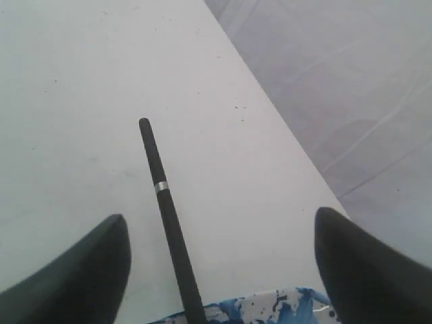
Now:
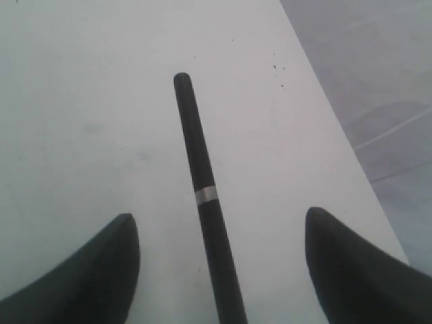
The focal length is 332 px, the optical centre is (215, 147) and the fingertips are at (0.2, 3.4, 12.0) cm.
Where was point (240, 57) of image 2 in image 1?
[204, 103]
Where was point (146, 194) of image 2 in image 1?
[133, 202]
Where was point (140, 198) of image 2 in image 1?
[128, 204]
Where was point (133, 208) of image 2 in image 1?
[123, 210]
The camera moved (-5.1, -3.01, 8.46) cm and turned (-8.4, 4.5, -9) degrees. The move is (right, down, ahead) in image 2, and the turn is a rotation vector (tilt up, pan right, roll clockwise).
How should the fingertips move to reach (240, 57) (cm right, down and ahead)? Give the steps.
Match in image 1: (204, 103)
Lens distortion: small
With the camera's turn undone = (204, 103) rotated by (8.4, -4.5, 9) degrees = (188, 49)
Disparity in x = 188 − 240 = -52 px
Pixels from centre = 188 − 215 = -27 px
Depth = (focal length × move right − pixels from centre × move ahead) / disparity = (332 × (-5.1) − (-27) × 8.46) / (-52) = (-1693.2 − (-228.42)) / (-52) = -1464.78 / (-52) = 28.2 cm
Right of the camera = (x − centre x) × depth / focal length = (240 − 215) × 28.2 / 332 = 2.1 cm
Down from the camera = (y − centre y) × depth / focal length = (57 − 147) × 28.2 / 332 = -7.6 cm
Offset = (right, down, depth) − fingertips = (2.1, -7.6, 28.2) − (0.2, 3.4, 12.0) = (1.9, -11.0, 16.2) cm
Between the fingers? no
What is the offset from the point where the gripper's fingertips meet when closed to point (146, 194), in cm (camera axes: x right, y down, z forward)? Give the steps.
Match in image 1: (133, 202)
Lens distortion: small
With the camera's turn undone = (133, 202) rotated by (8.4, -4.5, 9) degrees = (102, 138)
Disparity in y = 138 − 194 = -56 px
Pixels from centre = 138 − 147 = -9 px
Depth = (focal length × move down − pixels from centre × move ahead) / disparity = (332 × (-3.01) − (-9) × 8.46) / (-56) = (-999.32 − (-76.14)) / (-56) = -923.18 / (-56) = 16.5 cm
Right of the camera = (x − centre x) × depth / focal length = (146 − 215) × 16.5 / 332 = -3.4 cm
Down from the camera = (y − centre y) × depth / focal length = (194 − 147) × 16.5 / 332 = 2.3 cm
Offset = (right, down, depth) − fingertips = (-3.4, 2.3, 16.5) − (0.2, 3.4, 12.0) = (-3.6, -1.1, 4.5) cm
Between the fingers? no
